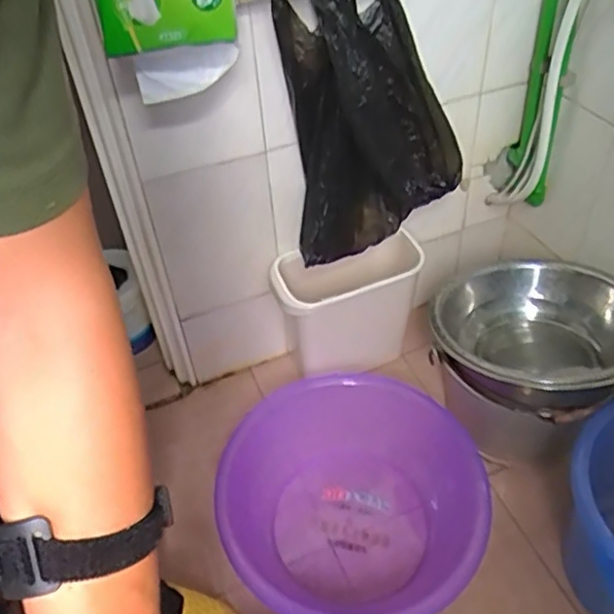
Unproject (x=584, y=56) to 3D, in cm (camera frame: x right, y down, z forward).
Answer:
(44.1, -39.8, 100.2)

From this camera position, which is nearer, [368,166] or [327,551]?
[368,166]

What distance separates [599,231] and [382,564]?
0.696 meters

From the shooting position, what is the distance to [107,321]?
0.987ft

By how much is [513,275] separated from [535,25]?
0.416 metres

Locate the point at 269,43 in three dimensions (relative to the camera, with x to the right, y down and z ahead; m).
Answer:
(-0.052, -0.366, 0.870)

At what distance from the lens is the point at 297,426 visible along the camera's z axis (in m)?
1.214

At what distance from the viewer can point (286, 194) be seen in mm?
1050

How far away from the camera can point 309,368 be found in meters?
1.218

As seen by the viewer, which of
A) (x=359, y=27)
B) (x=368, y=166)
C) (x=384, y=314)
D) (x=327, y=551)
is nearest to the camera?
(x=359, y=27)

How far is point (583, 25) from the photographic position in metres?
0.949

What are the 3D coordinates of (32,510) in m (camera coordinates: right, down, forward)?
(-0.128, 0.094, 0.297)

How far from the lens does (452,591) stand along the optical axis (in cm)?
96.7

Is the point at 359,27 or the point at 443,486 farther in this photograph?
the point at 443,486

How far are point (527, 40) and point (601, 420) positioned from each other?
640mm

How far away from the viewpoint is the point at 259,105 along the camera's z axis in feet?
3.085

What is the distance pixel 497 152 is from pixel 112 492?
1.053 metres

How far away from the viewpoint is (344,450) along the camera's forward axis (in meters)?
1.177

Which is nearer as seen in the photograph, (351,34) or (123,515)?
(123,515)

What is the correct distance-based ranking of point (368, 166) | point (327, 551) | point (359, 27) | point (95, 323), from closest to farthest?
point (95, 323), point (359, 27), point (368, 166), point (327, 551)

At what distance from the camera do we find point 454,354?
0.949 meters

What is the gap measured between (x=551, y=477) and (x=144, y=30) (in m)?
0.937

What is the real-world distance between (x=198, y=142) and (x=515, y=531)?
0.824 m
